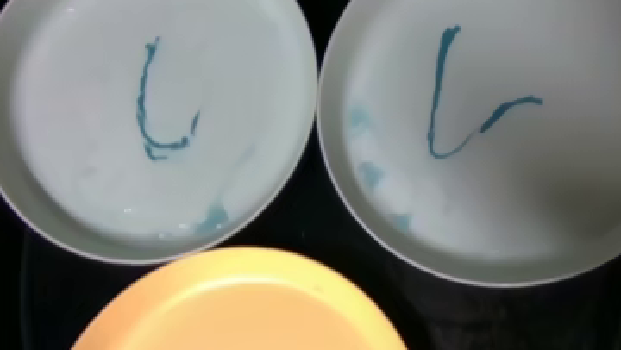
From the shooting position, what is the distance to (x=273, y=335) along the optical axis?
0.28m

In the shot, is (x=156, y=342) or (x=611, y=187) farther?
(x=156, y=342)

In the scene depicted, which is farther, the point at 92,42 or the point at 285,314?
the point at 92,42

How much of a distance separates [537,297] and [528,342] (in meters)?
0.02

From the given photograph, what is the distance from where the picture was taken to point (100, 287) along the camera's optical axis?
1.045 ft

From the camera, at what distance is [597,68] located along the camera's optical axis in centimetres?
25.6

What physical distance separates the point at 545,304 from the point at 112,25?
0.28 metres

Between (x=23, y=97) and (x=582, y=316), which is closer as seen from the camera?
(x=582, y=316)

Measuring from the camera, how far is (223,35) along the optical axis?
32.4 cm

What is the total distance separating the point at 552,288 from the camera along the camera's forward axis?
0.25m

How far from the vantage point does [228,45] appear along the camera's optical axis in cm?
32.3

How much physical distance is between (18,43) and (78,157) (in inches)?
2.79

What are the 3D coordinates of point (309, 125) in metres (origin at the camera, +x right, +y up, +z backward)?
(0.000, 0.025, -0.294)

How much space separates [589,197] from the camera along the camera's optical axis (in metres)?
0.25

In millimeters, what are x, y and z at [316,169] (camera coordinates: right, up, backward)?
(4, 2, -306)

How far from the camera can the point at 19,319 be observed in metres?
0.32

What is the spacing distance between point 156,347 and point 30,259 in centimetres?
10.1

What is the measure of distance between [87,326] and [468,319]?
0.20m

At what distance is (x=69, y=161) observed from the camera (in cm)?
32.7

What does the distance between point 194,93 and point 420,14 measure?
130 mm

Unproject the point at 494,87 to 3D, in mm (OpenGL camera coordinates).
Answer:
(92, 44, -274)
